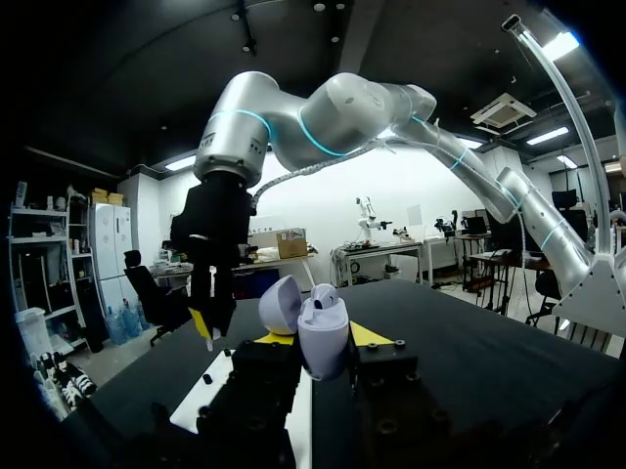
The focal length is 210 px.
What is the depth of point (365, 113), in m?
0.192
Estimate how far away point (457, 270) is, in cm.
319.1
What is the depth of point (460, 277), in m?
2.979
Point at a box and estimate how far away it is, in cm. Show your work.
Position in the image: (291, 239)
Edges: (289, 228), (294, 257)
Span in pixels = sqrt((294 - 289)**2 + (257 - 228)**2) = 29 px
True span ~ 34.3 cm
Depth = focal length * true span / span in pixels = 210 * 34.3 / 29 = 248.4 cm
